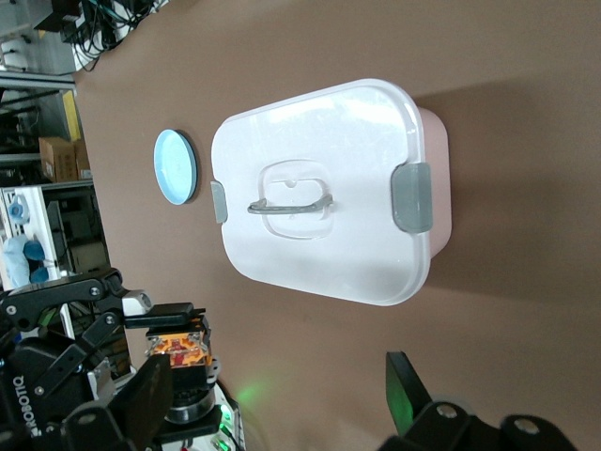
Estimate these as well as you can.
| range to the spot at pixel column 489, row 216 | 17 inches |
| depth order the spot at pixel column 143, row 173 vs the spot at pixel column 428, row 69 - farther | the spot at pixel column 143, row 173 |
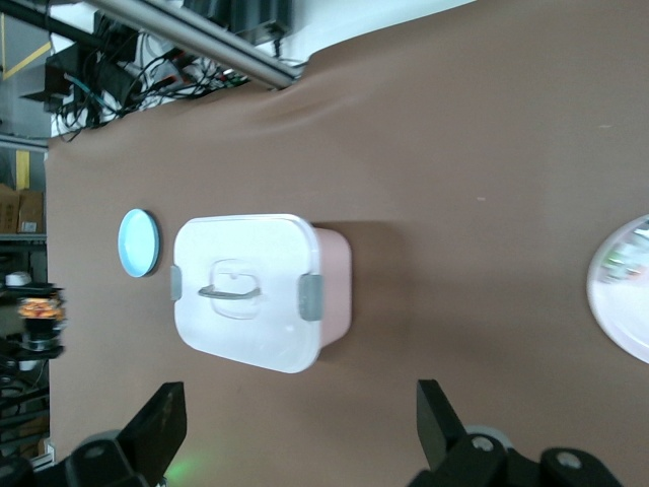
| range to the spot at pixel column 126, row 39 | 43 inches |
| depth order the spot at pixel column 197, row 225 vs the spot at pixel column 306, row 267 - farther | the spot at pixel column 197, row 225 |
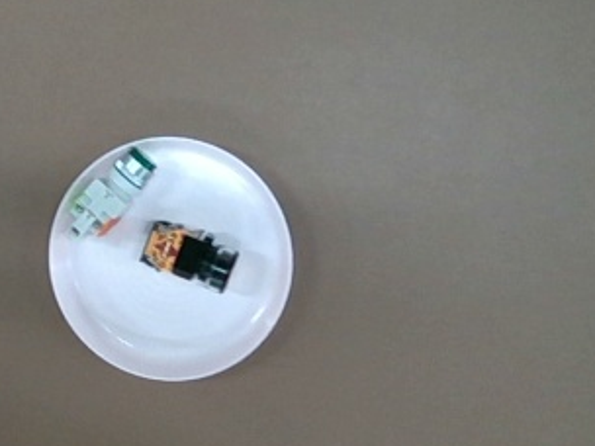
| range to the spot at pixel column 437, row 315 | 23 inches |
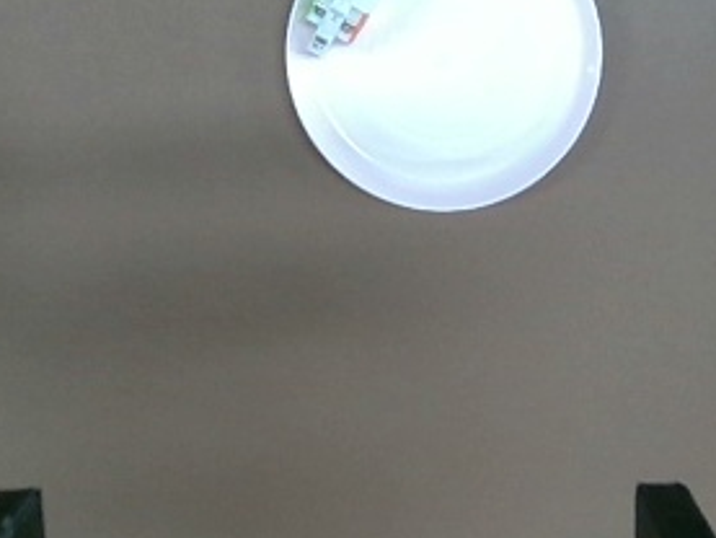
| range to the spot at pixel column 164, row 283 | 25 inches |
